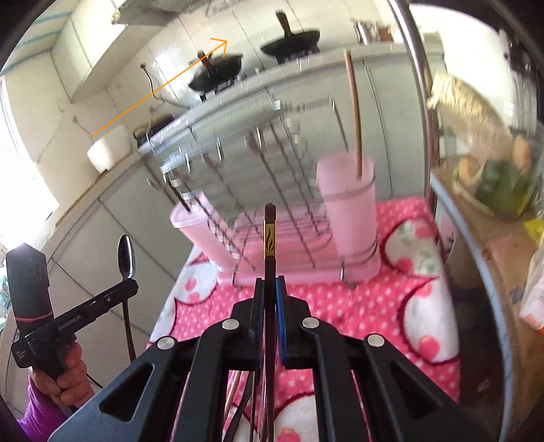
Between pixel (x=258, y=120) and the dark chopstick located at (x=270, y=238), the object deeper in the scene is pixel (x=258, y=120).
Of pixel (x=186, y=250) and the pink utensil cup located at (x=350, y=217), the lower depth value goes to the pink utensil cup located at (x=350, y=217).
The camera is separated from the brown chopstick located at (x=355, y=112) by 0.167 m.
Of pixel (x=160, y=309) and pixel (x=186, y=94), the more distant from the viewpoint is pixel (x=186, y=94).
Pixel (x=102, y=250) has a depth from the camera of 0.690 m.
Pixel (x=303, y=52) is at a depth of 0.719 m.
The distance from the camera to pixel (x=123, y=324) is 0.698 m.
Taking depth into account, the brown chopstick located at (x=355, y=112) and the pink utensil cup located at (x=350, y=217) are 0.106 m apart.
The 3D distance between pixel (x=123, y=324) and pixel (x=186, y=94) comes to 1.459 m.
